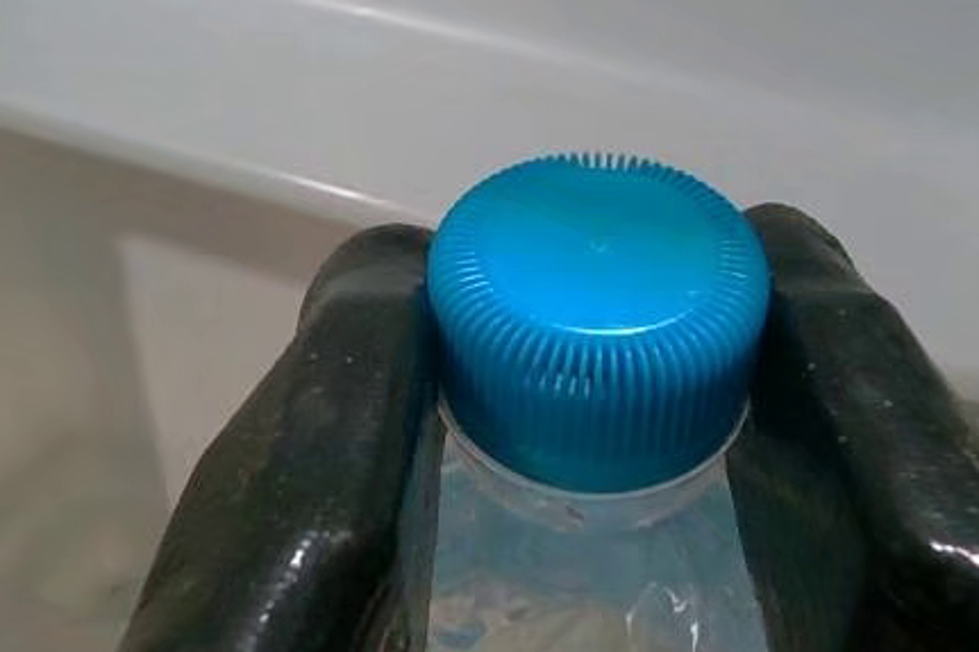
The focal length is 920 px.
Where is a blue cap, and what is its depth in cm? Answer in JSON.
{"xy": [598, 285], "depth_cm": 7.7}
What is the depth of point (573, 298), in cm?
7.6
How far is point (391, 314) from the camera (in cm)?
7.4
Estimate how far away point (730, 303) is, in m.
0.076
